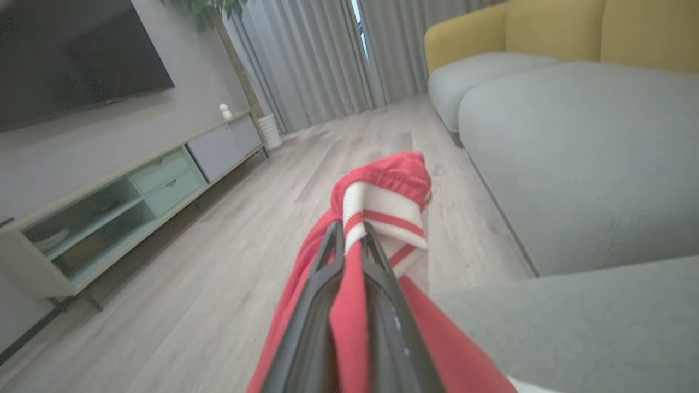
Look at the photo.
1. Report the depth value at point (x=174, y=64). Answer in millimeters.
Approximately 2243mm.
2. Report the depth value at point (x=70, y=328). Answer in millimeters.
Approximately 1167mm.
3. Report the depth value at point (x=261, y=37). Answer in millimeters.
Approximately 3179mm.
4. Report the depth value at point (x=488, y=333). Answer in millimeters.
Approximately 254mm.
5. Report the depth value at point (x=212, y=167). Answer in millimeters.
Approximately 2002mm.
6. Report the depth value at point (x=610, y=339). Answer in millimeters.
Approximately 213mm.
